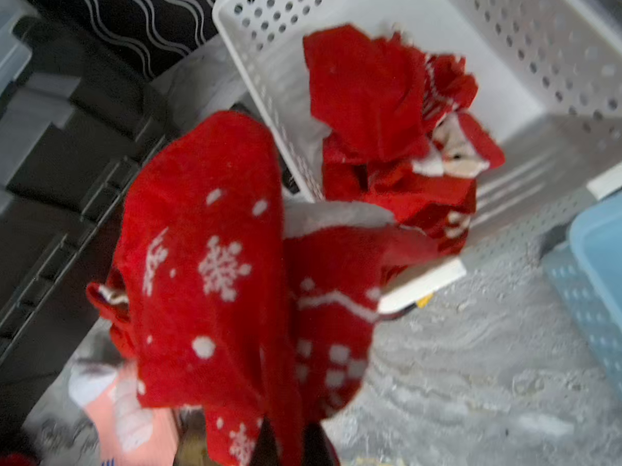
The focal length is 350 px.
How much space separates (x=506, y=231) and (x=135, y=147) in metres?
0.27

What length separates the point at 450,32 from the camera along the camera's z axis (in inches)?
12.90

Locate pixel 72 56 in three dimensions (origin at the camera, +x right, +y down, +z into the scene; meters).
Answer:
(-0.161, -0.111, 0.224)

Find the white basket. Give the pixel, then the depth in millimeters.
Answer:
(510, 15), 272 millimeters

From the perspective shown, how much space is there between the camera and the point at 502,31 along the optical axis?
28.8 cm

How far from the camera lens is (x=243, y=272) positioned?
79 millimetres

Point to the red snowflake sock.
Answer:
[205, 264]

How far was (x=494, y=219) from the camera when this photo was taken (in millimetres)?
286

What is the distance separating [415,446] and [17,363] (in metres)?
0.36

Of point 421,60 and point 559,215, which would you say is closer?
point 559,215

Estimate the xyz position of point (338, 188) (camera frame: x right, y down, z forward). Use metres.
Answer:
(0.022, -0.034, 0.285)

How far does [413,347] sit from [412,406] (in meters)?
0.04

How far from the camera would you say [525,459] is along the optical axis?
25.8 centimetres

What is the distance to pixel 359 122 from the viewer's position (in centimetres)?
25.0

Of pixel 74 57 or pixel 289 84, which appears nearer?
pixel 74 57

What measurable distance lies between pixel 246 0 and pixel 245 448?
1.123 feet

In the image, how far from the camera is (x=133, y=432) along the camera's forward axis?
31.6 cm

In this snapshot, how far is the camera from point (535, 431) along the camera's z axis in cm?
26.0

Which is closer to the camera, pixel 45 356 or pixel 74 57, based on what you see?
pixel 74 57
